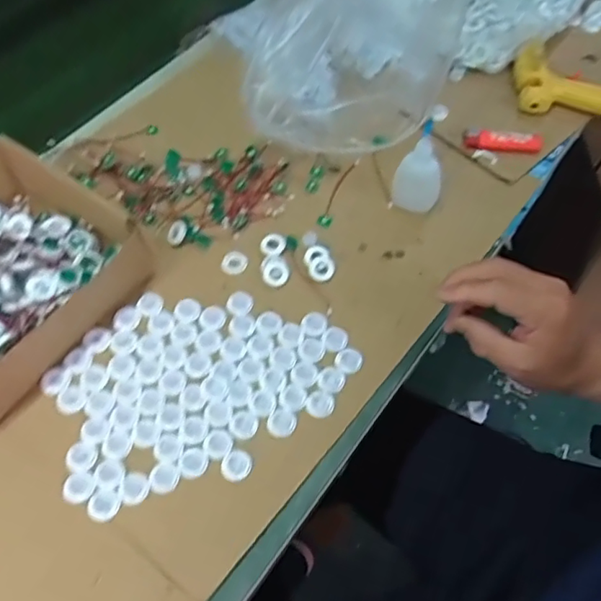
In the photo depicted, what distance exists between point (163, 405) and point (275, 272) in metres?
0.16

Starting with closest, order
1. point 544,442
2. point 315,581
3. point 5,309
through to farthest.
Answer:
point 5,309, point 315,581, point 544,442

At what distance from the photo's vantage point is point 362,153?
587mm

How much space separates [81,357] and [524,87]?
54.6cm

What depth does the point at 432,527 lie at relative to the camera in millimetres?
528

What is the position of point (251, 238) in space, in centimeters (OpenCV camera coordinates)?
(-4.7, -6.1, 56.5)

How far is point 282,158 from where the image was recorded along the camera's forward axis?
1.959ft

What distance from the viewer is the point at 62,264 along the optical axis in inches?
20.96

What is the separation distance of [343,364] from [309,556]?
2.156 ft

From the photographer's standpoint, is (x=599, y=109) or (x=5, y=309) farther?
(x=599, y=109)

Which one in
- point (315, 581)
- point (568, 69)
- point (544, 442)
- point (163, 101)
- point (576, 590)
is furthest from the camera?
point (544, 442)

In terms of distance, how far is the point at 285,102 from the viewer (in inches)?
22.27

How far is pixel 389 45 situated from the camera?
2.146ft

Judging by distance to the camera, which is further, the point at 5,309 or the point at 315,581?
the point at 315,581

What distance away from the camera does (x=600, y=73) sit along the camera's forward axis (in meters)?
0.72

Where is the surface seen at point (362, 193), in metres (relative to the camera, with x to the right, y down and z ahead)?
(0.065, -0.110, 0.591)

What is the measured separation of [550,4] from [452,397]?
0.77 m

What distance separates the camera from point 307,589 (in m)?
0.95

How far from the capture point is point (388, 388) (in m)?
0.47

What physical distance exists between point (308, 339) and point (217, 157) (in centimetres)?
23.4

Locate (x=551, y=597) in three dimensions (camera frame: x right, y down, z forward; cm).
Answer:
(18.8, 22.3, 39.9)

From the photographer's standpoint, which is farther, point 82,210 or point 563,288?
point 82,210

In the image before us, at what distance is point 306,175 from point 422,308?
19.0 cm
